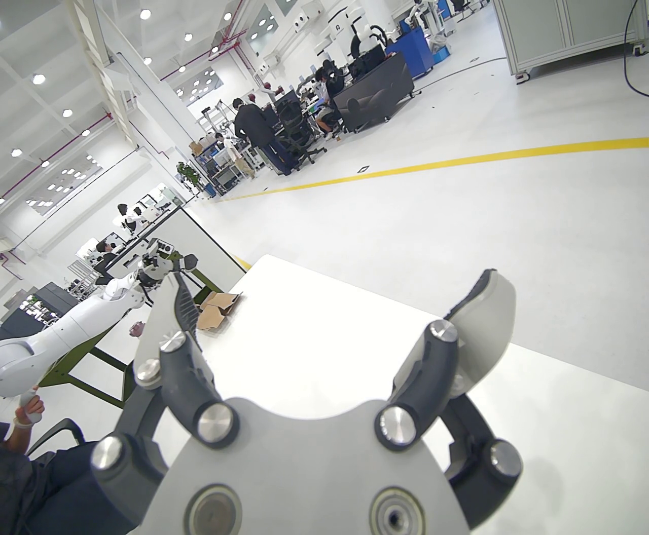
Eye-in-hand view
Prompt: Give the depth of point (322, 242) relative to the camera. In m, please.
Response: 2.02

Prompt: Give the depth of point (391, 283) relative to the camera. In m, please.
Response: 1.30

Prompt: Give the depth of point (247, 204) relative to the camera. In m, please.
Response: 4.16

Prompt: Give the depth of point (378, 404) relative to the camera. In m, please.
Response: 0.06

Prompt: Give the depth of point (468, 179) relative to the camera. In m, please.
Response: 1.57

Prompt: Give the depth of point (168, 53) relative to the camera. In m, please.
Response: 5.21

